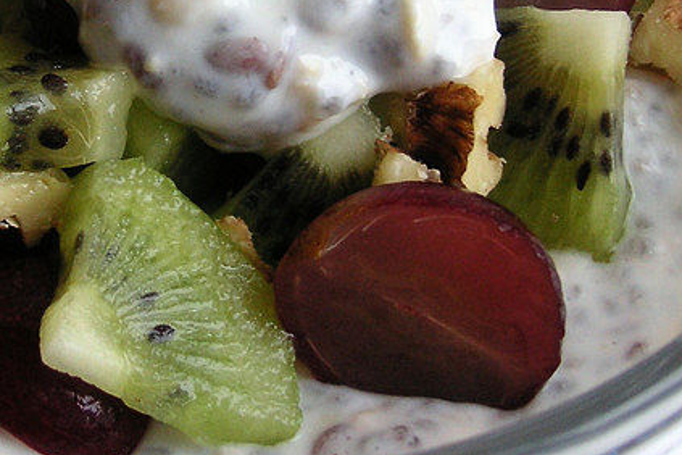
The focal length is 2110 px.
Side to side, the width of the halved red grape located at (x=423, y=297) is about 18 mm.
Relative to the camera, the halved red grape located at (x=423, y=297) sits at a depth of 181 mm.
